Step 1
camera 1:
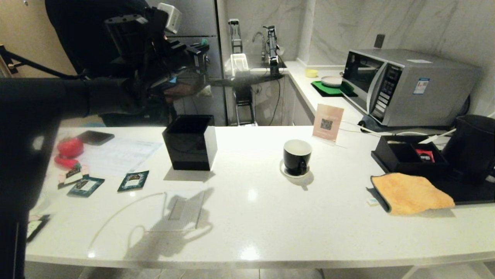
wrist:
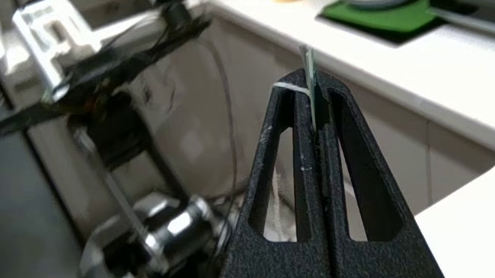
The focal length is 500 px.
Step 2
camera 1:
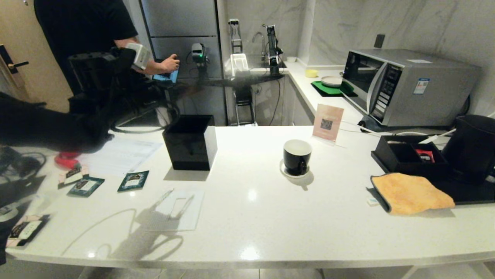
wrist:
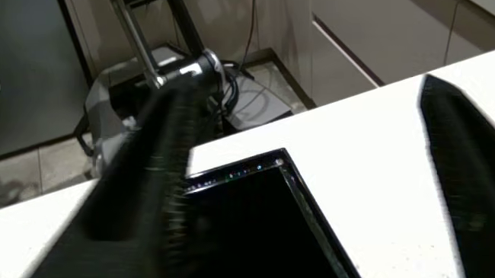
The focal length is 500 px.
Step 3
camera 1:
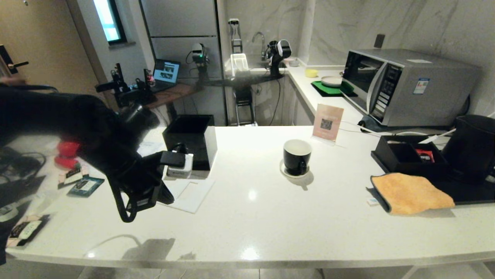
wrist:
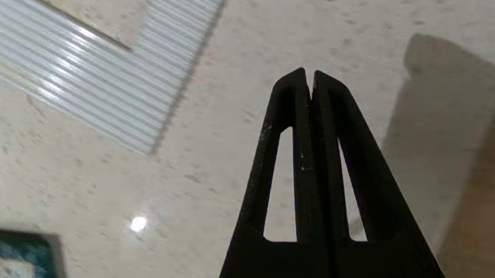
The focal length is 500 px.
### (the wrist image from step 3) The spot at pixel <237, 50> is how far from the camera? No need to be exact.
0.2 m

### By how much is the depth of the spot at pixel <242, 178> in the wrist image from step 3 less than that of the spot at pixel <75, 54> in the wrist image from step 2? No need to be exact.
1.5 m

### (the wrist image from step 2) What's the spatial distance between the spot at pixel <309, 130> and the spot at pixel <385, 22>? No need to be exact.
0.6 m

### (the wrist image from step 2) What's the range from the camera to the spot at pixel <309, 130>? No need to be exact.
0.5 m

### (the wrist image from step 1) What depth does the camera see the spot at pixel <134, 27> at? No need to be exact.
1.4 m

